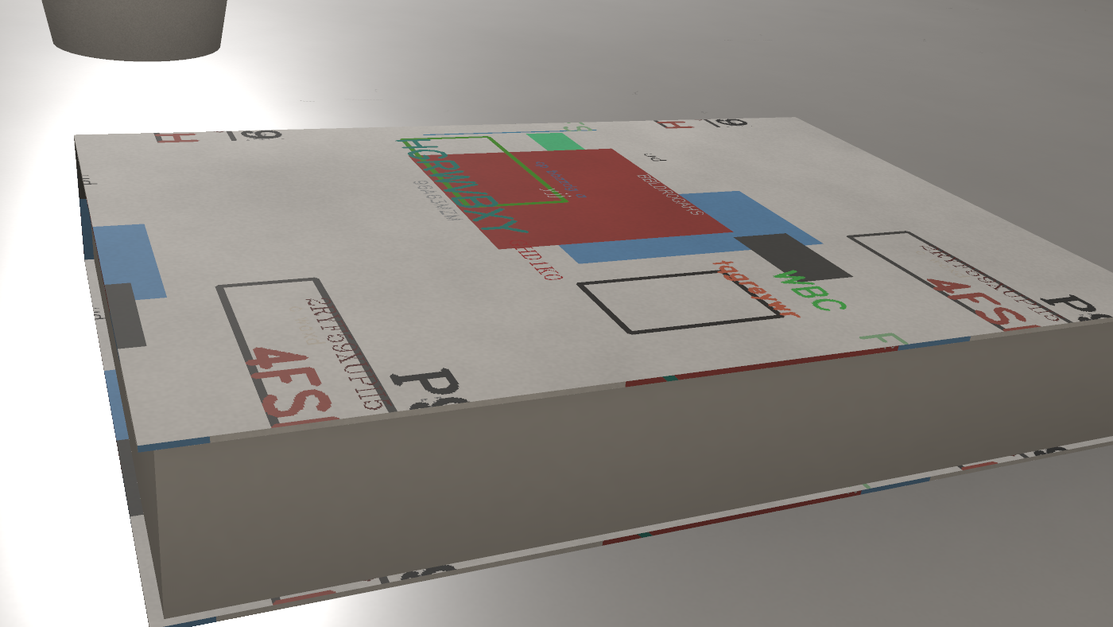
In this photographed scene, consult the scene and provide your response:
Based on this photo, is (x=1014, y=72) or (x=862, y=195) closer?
(x=862, y=195)

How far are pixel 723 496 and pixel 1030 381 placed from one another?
0.067 metres

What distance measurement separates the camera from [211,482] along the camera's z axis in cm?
14.8

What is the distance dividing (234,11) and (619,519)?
41.3cm

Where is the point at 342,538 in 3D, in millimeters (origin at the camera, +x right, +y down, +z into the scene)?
(-31, 32, 161)

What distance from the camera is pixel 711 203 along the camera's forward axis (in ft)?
0.810

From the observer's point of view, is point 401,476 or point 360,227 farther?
point 360,227

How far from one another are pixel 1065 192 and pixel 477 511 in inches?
11.74

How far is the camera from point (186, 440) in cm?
14.2

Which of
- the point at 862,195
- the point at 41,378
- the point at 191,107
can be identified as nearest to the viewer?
the point at 41,378

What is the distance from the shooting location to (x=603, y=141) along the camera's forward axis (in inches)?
11.11

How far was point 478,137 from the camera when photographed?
0.274 metres

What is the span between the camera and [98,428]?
0.647ft

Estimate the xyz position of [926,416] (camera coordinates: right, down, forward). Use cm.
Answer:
(6.7, 1.9, 20.3)

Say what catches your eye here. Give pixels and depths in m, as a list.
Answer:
- book (547, 343): 0.177 m

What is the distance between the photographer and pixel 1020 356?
0.678ft

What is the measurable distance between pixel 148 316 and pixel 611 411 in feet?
0.237

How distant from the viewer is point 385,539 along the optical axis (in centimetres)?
16.4
